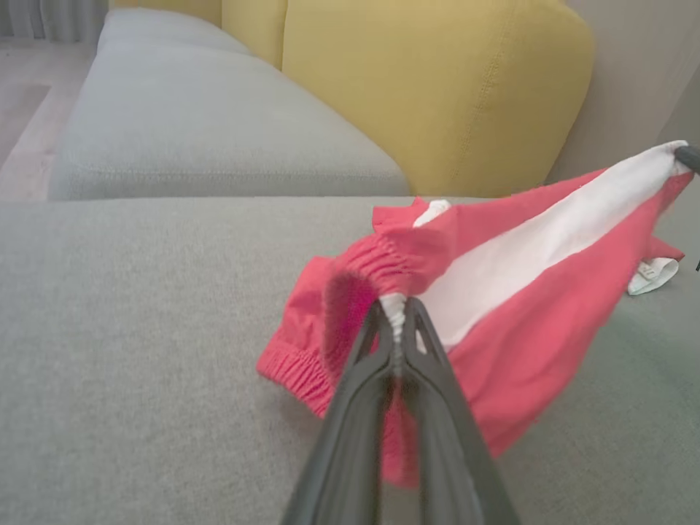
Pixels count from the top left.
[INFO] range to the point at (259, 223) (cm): 35.1
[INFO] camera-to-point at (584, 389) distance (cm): 23.4
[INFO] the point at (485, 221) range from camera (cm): 15.5
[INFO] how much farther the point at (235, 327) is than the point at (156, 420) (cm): 5.4
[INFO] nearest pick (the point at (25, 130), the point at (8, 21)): point at (25, 130)
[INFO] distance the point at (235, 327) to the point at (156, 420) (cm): 6.9
